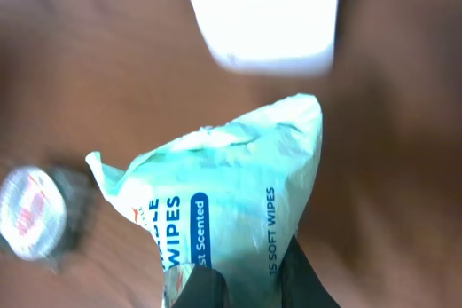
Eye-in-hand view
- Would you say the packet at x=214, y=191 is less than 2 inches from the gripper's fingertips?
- Yes.
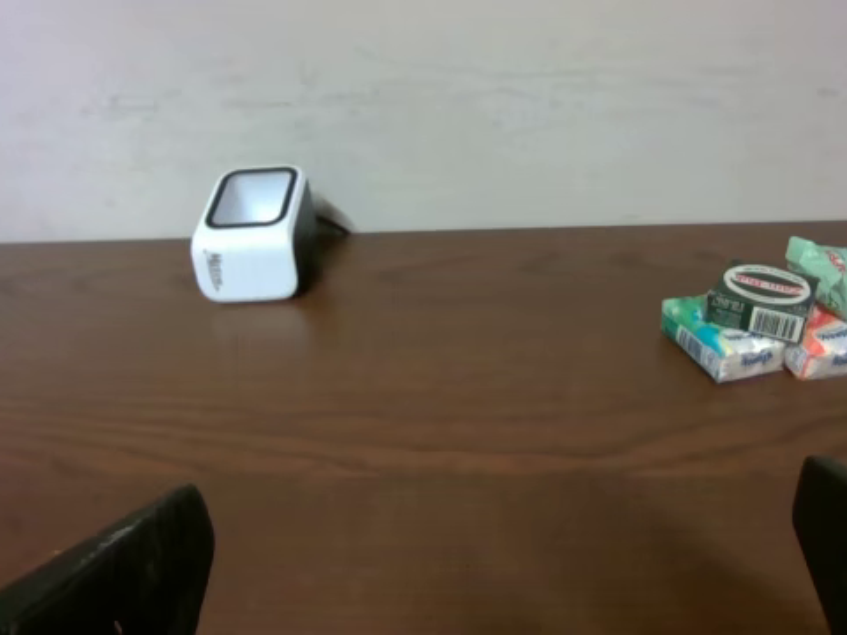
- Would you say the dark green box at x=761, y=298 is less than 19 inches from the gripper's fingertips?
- Yes.
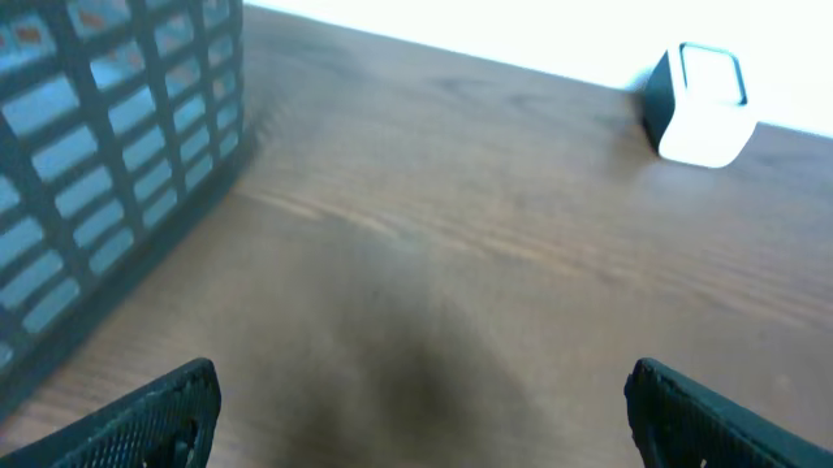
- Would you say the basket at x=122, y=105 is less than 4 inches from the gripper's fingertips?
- No.
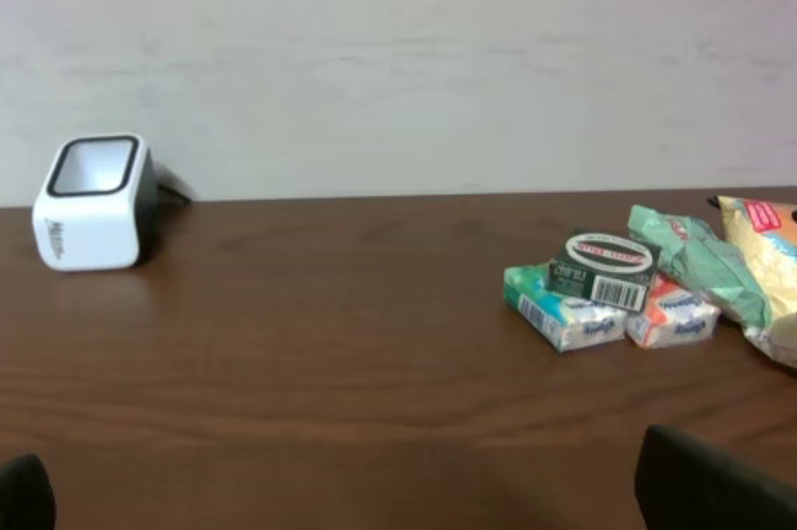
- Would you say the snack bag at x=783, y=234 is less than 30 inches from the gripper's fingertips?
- Yes.
